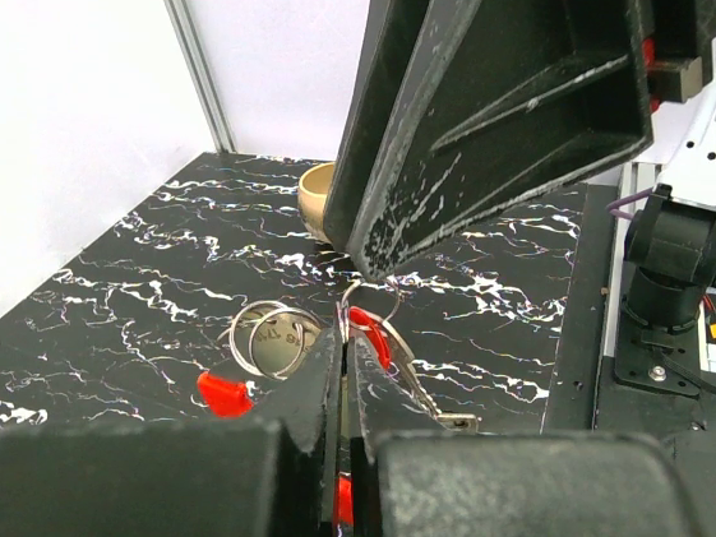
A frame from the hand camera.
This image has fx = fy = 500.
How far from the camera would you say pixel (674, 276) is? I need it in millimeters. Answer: 427 millimetres
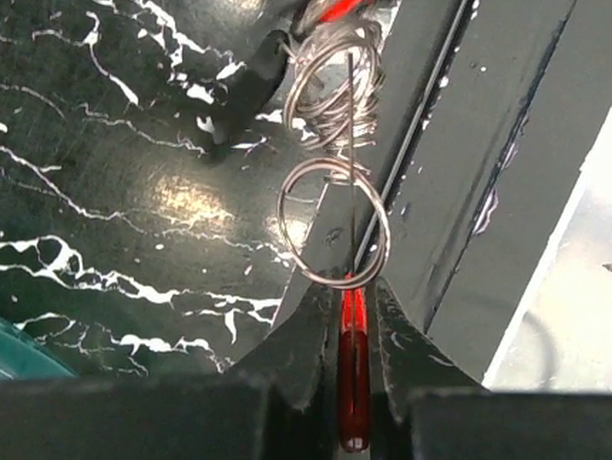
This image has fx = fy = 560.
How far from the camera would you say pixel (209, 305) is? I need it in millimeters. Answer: 357 millimetres
